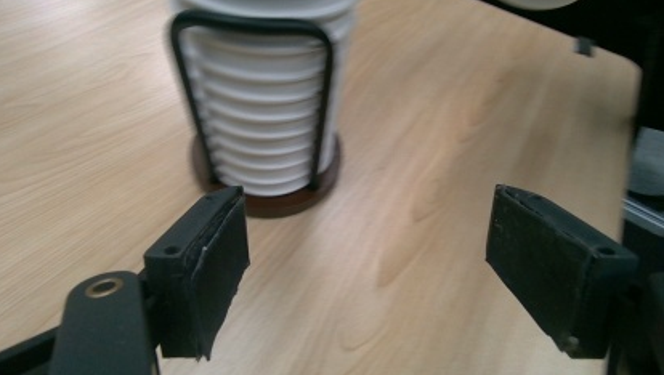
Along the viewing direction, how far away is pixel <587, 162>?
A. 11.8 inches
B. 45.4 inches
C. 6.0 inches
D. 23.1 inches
A

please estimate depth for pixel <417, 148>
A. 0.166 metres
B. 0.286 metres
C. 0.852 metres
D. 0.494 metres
B

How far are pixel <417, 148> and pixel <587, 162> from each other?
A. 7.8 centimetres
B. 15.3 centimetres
B

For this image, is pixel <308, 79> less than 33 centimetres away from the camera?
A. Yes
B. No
A

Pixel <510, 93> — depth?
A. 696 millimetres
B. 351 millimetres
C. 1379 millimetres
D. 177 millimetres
B

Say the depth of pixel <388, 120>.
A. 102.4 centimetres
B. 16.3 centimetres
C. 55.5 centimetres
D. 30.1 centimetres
D

